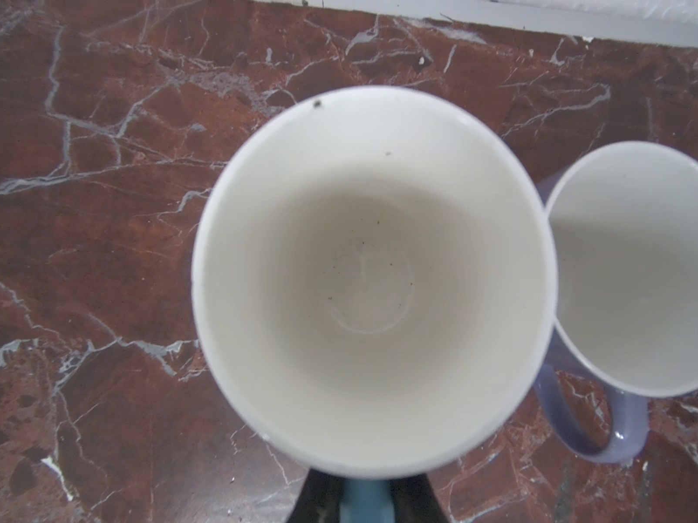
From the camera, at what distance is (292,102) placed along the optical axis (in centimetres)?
19.7

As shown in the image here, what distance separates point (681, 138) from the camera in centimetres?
20.2

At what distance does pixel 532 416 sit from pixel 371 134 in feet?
0.64

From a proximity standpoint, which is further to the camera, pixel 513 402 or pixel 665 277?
pixel 665 277

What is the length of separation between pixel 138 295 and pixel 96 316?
26mm

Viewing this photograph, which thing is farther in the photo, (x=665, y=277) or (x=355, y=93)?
(x=665, y=277)

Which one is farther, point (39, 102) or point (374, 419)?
point (39, 102)

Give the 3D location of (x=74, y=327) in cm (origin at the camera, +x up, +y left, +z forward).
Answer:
(-3.6, 16.0, 17.9)

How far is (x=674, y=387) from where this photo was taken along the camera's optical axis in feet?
0.32

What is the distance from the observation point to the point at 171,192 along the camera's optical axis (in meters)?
0.19

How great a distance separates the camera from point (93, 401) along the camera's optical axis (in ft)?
0.57

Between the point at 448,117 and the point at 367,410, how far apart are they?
7.1 centimetres

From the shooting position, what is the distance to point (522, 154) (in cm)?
19.7

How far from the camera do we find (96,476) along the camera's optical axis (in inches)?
6.74

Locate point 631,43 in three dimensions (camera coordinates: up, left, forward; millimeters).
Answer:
(150, -209, 209)

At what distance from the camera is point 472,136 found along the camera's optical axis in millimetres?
66

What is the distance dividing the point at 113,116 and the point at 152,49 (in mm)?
48

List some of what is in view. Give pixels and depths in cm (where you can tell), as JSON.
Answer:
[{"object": "lilac mug", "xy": [648, 271], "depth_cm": 13.7}, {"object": "light blue mug", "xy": [371, 280]}]
